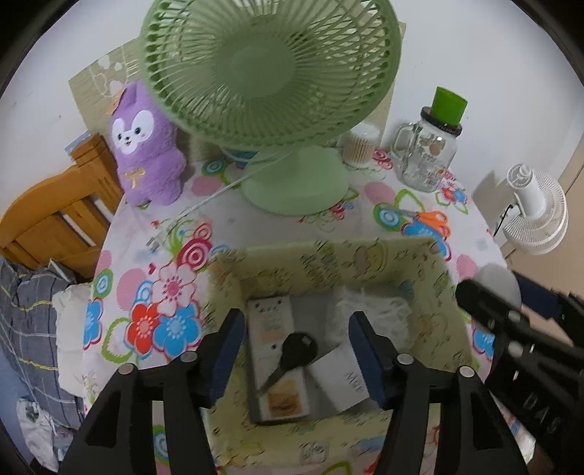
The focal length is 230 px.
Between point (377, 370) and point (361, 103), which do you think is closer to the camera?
point (377, 370)

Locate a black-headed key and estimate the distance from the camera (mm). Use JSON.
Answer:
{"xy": [292, 356], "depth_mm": 186}

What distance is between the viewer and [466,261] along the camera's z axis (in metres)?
0.273

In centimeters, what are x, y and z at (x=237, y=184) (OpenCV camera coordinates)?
(-9.5, -11.7, 34.9)

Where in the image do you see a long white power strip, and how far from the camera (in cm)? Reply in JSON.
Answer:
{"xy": [271, 350], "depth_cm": 19.5}

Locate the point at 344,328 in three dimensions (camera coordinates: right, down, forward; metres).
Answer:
(0.043, 0.062, 0.183)

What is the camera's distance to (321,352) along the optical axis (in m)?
0.202

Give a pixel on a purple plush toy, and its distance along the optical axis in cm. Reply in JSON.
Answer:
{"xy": [146, 149], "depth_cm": 25.1}

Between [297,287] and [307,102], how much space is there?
16.2cm

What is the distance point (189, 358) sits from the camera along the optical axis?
7.4cm

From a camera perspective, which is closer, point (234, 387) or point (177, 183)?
point (234, 387)

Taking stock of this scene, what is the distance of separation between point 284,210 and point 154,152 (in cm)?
22.2

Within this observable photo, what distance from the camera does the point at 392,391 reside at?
0.062m

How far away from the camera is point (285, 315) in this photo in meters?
0.213

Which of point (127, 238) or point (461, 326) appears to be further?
point (127, 238)

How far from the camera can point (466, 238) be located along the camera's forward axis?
29.5 cm

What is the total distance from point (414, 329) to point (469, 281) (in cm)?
10.9

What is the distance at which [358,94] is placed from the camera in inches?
5.45

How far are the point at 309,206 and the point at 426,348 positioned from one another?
0.235 meters

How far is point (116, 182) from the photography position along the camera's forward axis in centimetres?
33.7
